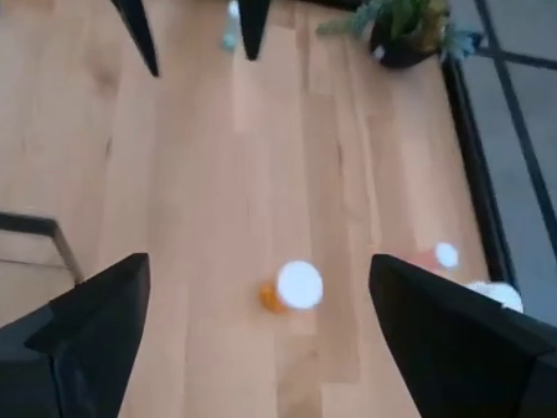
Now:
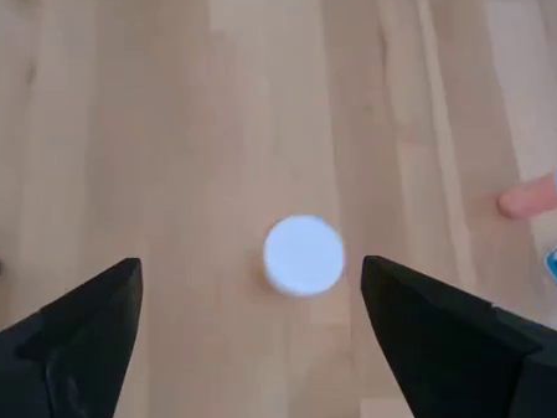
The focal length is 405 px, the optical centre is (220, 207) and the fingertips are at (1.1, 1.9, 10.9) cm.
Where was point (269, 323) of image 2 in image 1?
[266, 333]
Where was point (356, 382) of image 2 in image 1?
[318, 373]
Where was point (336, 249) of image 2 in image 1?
[317, 282]
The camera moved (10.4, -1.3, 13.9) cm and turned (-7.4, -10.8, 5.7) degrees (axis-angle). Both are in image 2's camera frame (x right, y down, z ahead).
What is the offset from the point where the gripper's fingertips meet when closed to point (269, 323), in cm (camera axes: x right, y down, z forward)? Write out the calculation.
In image 1: (266, 333)
Lens distortion: small
Without the rotation = (266, 333) rotated by (7.4, 10.8, -5.7) degrees = (353, 273)
Parallax in x = 353 − 269 = 84 px
Pixels from centre = 353 − 220 = 133 px
Depth = (focal length × move right − pixels from centre × move ahead) / parallax = (405 × 10.4 − 133 × 13.9) / 84 = (4212 − 1848.7) / 84 = 2363.3 / 84 = 28.1 cm
Right of the camera = (x − centre x) × depth / focal length = (269 − 220) × 28.1 / 405 = 3.4 cm
Down from the camera = (y − centre y) × depth / focal length = (323 − 207) × 28.1 / 405 = 8.0 cm
From the fingertips = (right, down, depth) − fingertips = (3.4, 8.0, 28.1) − (1.1, 1.9, 10.9) = (2.3, 6.1, 17.2) cm
Between the fingers? no
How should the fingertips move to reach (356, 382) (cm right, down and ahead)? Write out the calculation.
In image 1: (318, 373)
Lens distortion: small
Without the rotation = (318, 373) rotated by (7.4, 10.8, -5.7) degrees = (412, 309)
Parallax in y = 309 − 382 = -73 px
Pixels from centre = 309 − 207 = 102 px
Depth = (focal length × move down − pixels from centre × move ahead) / parallax = (405 × (-1.3) − 102 × 13.9) / (-73) = (-526.5 − 1417.8) / (-73) = -1944.3 / (-73) = 26.6 cm
Right of the camera ≈ 9.1 cm
Down from the camera ≈ 11.7 cm
From the fingertips = (right, down, depth) − fingertips = (9.1, 11.7, 26.6) − (1.1, 1.9, 10.9) = (8.0, 9.8, 15.7) cm
Between the fingers? no
